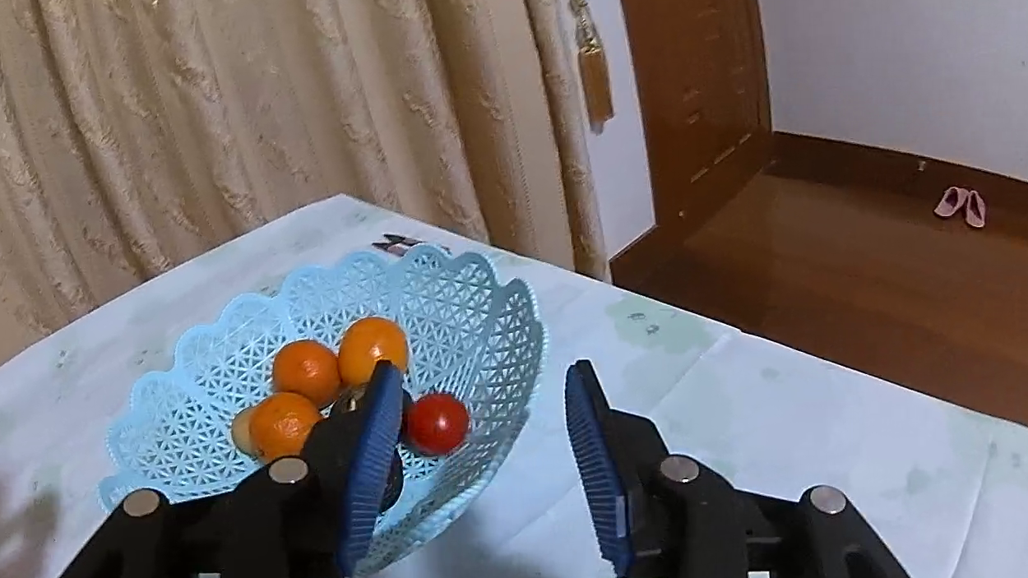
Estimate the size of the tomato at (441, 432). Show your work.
Actual span ~ 2.7 cm
Opposite edges: (417, 400), (455, 450)
Apparent span = sqrt((455 - 417)**2 + (450 - 400)**2) = 63 px
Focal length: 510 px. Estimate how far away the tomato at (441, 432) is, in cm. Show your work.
Distance from the camera = focal length * actual span / apparent span = 510 * 2.7 / 63 = 21.9 cm
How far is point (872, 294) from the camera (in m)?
1.235
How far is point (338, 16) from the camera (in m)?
0.728
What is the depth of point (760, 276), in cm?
149.0
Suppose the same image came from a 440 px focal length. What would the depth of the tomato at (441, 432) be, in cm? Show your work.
Distance from the camera = focal length * actual span / apparent span = 440 * 2.7 / 63 = 18.9 cm
